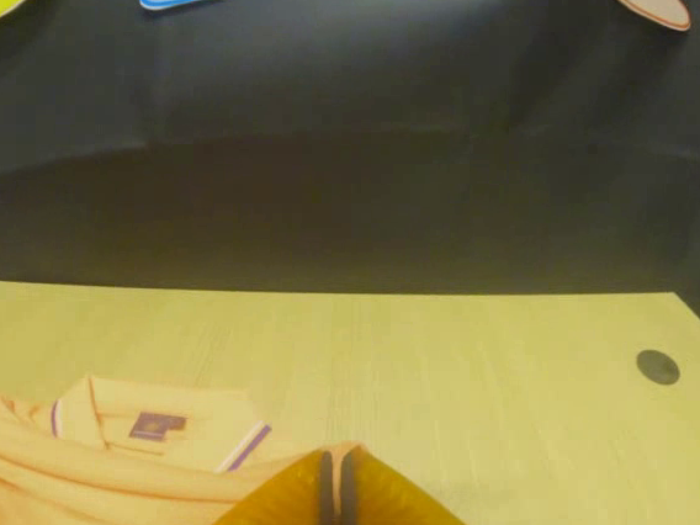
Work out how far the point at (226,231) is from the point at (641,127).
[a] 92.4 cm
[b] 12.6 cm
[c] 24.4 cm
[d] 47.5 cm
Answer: [d]
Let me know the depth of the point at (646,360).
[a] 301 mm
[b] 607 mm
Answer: [a]
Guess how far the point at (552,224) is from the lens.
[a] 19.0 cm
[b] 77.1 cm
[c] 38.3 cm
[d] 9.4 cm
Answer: [c]
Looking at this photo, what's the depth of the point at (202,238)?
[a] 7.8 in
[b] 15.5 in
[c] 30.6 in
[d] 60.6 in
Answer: [b]
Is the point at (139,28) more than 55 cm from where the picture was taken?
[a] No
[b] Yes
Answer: [a]
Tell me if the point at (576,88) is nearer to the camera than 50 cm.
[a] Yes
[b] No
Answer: [a]
